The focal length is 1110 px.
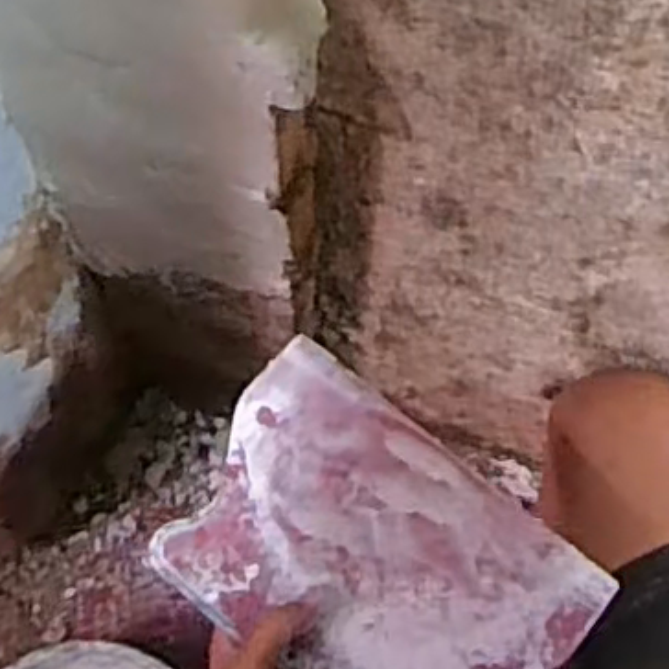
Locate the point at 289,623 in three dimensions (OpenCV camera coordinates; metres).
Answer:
(-0.021, 0.140, 0.542)

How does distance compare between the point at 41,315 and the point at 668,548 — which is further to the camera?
the point at 41,315

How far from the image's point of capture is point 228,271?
2.582 feet

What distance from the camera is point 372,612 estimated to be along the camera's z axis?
0.566 metres

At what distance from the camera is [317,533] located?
1.906ft

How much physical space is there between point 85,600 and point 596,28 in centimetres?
69.3

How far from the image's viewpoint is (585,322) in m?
0.742

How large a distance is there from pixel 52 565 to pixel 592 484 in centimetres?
51.1

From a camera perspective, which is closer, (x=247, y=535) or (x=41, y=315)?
(x=247, y=535)

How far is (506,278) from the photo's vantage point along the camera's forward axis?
733mm

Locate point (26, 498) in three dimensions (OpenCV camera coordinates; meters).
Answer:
(-0.271, 0.145, 1.000)

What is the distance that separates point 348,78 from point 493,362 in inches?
12.21

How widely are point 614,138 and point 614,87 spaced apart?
0.133 ft

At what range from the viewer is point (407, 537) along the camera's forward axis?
0.579 meters

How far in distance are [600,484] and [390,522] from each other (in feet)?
0.625

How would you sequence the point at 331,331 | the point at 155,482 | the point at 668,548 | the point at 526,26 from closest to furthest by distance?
the point at 526,26
the point at 668,548
the point at 331,331
the point at 155,482

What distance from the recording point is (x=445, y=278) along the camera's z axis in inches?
30.37

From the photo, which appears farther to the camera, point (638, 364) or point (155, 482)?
point (155, 482)

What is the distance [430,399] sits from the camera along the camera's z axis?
97.6 cm

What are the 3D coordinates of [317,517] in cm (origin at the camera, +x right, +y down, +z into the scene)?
(-0.9, 9.5, 58.4)

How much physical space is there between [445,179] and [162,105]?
17.3cm

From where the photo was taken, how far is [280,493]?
586 millimetres

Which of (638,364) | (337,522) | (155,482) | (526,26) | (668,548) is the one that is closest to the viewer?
(526,26)
